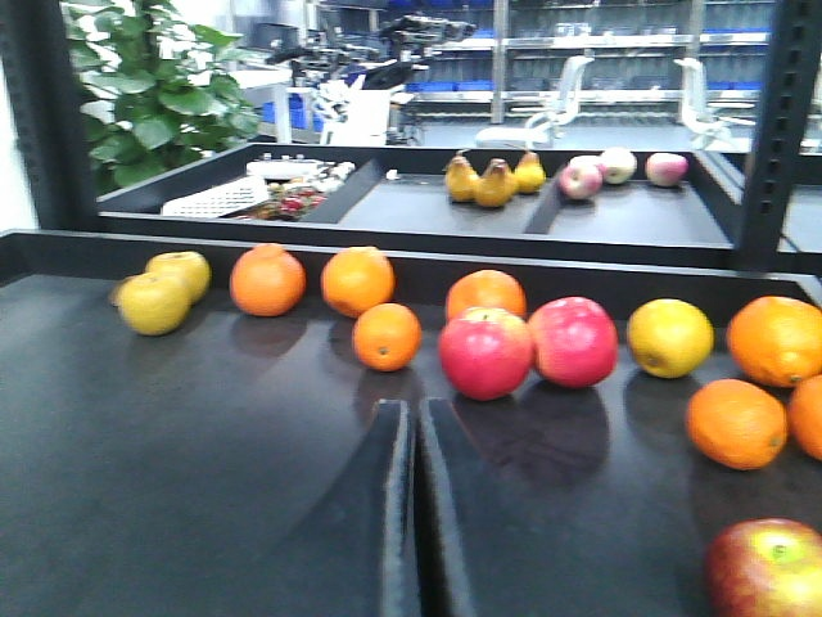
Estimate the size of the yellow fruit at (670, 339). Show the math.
Actual size: about 8.3 cm
Opposite edges: (670, 298), (670, 377)
Apparent size = 377 - 298 = 79 px
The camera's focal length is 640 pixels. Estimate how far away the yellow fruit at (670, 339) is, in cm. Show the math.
Distance from the camera = focal length * actual size / apparent size = 640 * 8.3 / 79 = 67.2 cm
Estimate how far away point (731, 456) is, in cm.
52.9
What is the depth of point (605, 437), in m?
0.597
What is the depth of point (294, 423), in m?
0.630
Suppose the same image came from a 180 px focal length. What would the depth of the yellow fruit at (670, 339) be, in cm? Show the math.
Distance from the camera = focal length * actual size / apparent size = 180 * 8.3 / 79 = 18.9 cm
